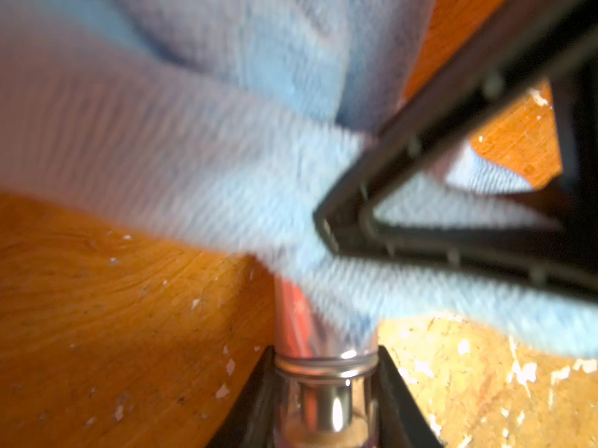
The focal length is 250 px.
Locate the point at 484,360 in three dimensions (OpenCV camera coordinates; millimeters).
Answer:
(86, 59, 109)

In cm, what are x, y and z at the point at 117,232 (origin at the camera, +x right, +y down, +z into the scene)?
(-6.6, 0.3, 9.9)

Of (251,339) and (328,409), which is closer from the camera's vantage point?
(328,409)

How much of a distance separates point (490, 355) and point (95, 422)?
0.515 ft

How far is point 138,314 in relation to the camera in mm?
96

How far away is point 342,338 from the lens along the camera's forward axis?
74 millimetres

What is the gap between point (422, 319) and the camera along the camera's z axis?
0.108m

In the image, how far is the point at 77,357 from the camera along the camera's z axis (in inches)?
3.64

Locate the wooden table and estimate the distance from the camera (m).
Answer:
(78, 310), 0.094 m

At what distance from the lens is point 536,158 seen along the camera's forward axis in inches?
5.00

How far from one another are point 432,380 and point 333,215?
0.304 feet

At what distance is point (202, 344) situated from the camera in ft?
0.319

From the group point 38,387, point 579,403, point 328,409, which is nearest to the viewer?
point 328,409

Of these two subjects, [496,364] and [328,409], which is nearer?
[328,409]

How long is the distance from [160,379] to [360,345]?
0.234 ft

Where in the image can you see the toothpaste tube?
(292,318)

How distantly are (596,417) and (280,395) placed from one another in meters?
0.164

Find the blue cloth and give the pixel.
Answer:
(196,174)

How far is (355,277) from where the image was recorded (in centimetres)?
7.1

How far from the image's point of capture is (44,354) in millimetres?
92
